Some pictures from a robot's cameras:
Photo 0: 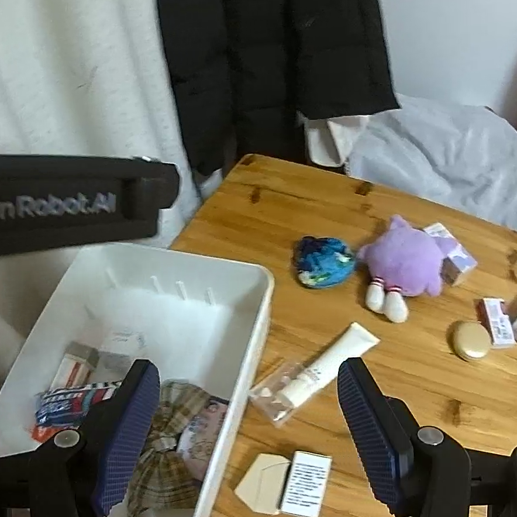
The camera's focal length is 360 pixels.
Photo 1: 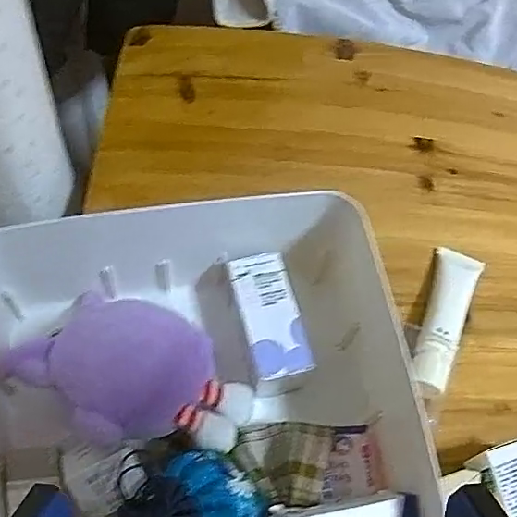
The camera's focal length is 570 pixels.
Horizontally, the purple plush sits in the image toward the left.
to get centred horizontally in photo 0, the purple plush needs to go left.
